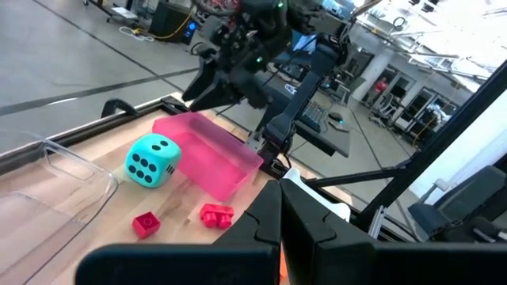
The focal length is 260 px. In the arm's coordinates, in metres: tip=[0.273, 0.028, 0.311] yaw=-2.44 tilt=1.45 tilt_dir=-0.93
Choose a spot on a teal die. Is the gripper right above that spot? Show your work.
Teal die: at (154, 157)
Going straight down, the gripper lands: below the image
Offset right in the image ~ -0.100 m
Offset up in the image ~ 0.332 m
Image right, in the arm's axes = (cos(yaw), sin(yaw)) = (cos(-2.44), sin(-2.44)) = (-0.764, -0.645)
Image up, in the arm's axes = (-sin(yaw), cos(yaw)) = (0.645, -0.764)
Move = offset right * image right + offset up * image up = -0.100 * (-0.764, -0.645) + 0.332 * (0.645, -0.764) = (0.291, -0.189) m
New position = tip + move = (0.273, 0.028) + (0.291, -0.189) = (0.564, -0.161) m
Length of the move = sqrt(0.291**2 + (-0.189)**2) = 0.347 m
Lined up (within 0.02 m)? 0.347 >= 0.02, so no
